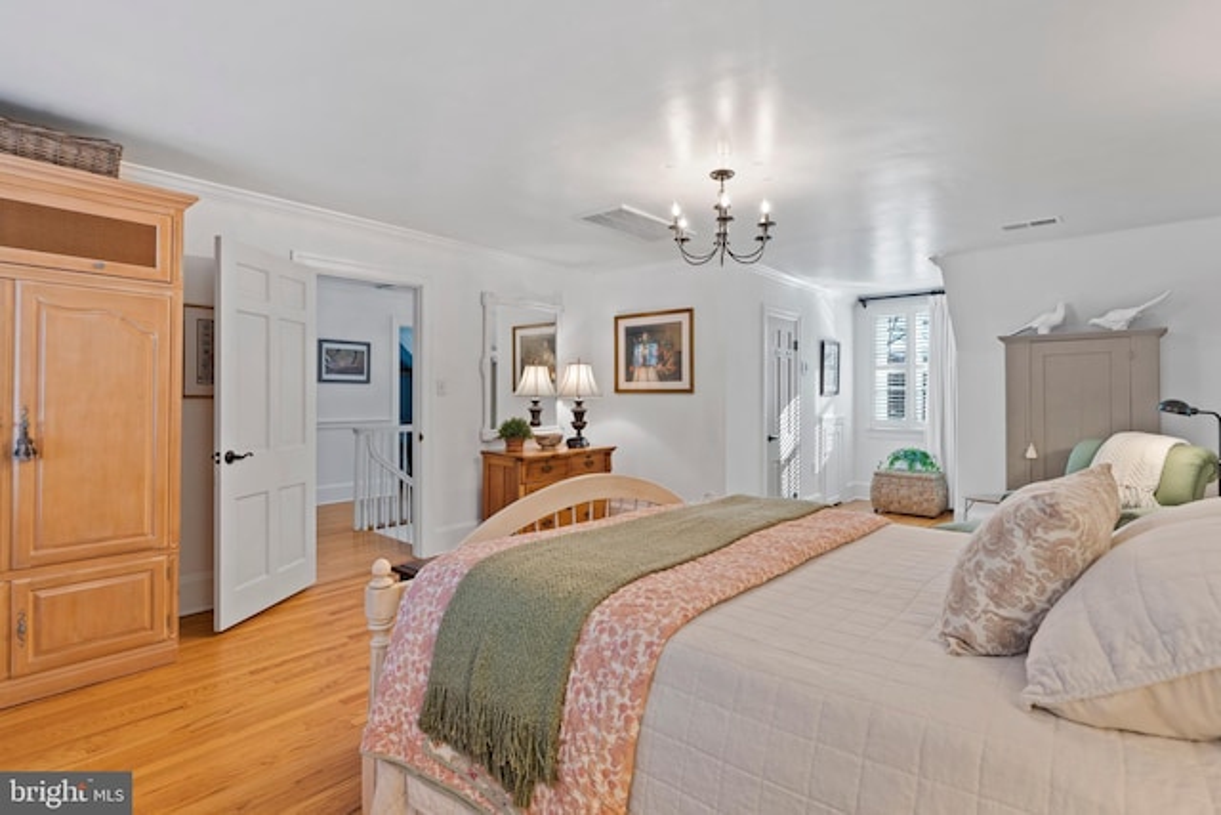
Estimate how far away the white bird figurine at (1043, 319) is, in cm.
452.7
